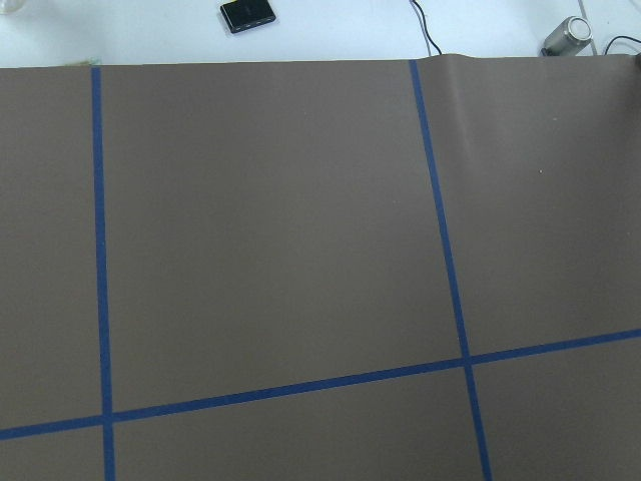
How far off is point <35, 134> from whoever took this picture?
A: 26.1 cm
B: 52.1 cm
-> B
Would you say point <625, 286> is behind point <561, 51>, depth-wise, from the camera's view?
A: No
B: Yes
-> A
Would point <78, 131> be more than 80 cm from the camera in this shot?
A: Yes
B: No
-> B
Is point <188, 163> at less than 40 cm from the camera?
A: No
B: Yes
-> A
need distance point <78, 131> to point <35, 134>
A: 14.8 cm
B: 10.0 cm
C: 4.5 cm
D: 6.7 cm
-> C
